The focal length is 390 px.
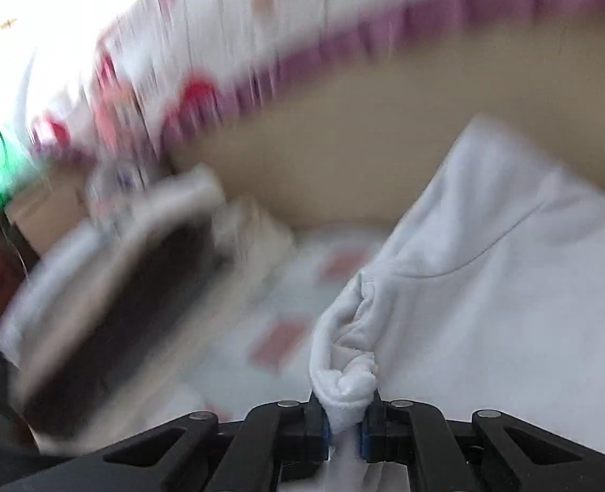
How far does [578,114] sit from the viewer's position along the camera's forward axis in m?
0.272

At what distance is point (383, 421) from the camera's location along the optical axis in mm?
93

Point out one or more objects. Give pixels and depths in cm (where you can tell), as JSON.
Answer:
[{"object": "checked bedspread", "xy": [289, 338], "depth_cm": 43.0}, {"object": "white garment", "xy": [561, 327]}]

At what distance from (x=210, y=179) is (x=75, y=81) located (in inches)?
30.93

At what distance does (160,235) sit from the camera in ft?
1.631

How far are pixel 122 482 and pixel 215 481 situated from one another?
17 millimetres

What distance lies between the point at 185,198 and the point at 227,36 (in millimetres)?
234

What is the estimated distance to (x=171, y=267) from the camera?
0.514 m

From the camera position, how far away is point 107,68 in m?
0.841

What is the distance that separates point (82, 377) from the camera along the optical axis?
450 mm

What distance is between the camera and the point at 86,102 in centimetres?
89.3

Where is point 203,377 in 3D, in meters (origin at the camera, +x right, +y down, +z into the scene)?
(-0.124, 0.158, 0.465)

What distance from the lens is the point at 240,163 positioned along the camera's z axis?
67.1 cm

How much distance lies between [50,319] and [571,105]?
612 millimetres

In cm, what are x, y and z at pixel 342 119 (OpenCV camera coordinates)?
(4.7, -15.8, 48.0)

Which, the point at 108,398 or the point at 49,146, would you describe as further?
the point at 49,146

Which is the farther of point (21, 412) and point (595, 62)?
point (21, 412)
